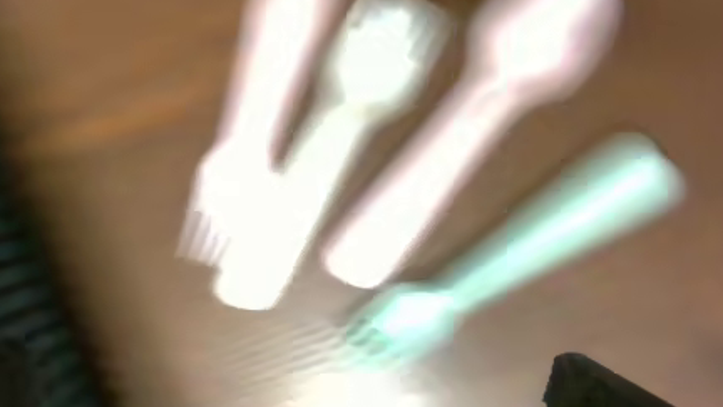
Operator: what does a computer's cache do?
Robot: it keeps copies of often-used data close by so it can be fetched faster.
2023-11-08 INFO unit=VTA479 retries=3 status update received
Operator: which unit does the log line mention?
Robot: unit VTA479
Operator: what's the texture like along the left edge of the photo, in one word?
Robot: ribbed
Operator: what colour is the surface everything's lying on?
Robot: brown
Operator: Compute the distance from the fingertips to the forks at (x=405, y=322). Give it in inches. Digits only.
Robot: 6.4
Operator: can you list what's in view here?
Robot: there are some pastel forks and spoons on a table, a dark ribbed thing at the left and a black tip at the bottom right.
